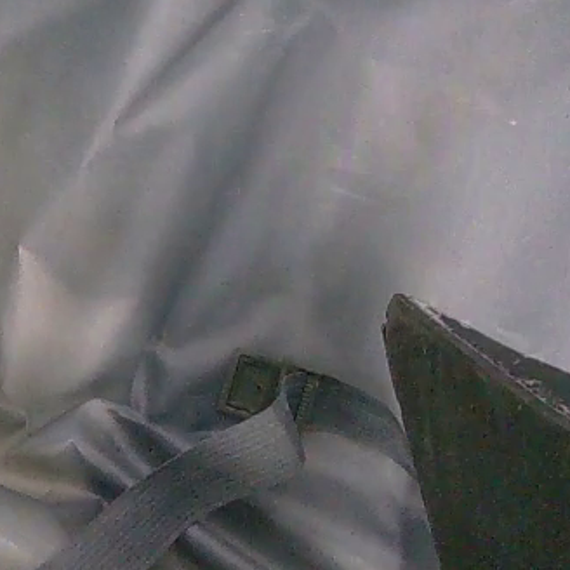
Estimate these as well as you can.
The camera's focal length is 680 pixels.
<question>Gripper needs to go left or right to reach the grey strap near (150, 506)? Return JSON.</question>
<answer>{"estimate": "left"}</answer>
